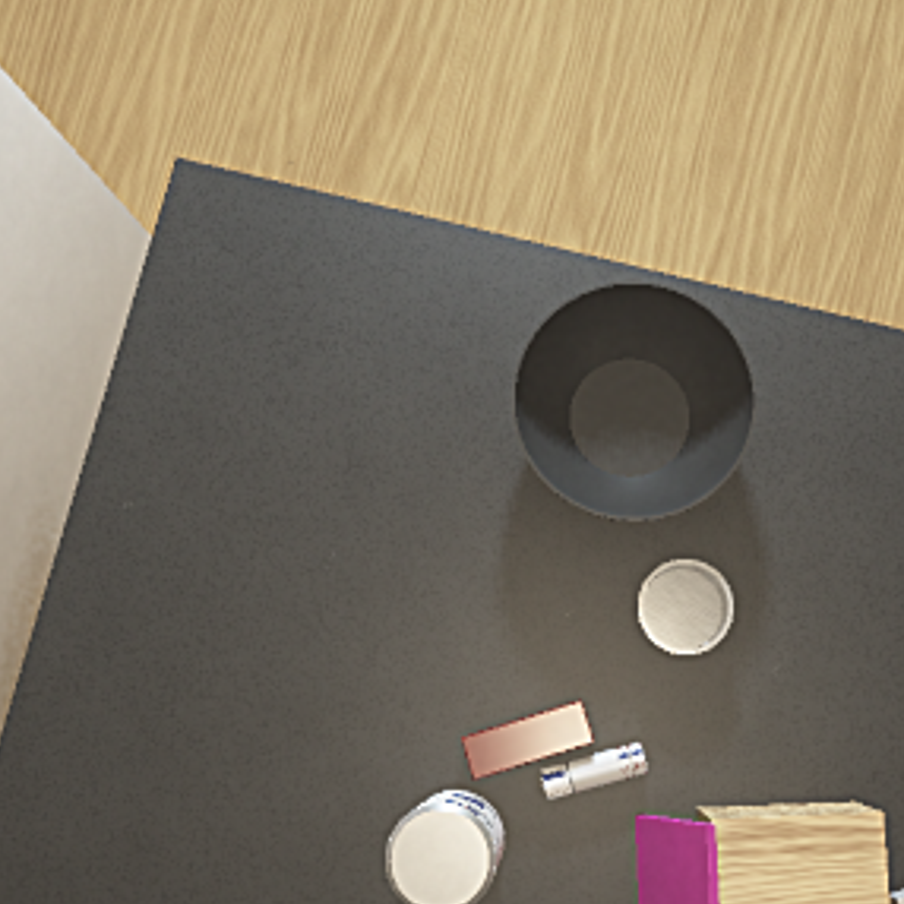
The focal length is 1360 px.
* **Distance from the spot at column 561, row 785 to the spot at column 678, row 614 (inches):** 6
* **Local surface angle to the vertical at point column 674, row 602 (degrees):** 90
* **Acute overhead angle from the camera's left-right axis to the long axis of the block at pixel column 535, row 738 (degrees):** 16
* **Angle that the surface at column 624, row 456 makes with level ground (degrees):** 1
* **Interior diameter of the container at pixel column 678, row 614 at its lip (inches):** 2
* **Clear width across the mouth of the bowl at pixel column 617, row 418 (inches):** 6
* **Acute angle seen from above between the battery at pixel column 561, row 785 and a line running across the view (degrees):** 14
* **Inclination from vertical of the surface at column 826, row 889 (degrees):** 90
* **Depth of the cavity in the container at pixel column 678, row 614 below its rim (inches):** 1
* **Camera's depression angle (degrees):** 79
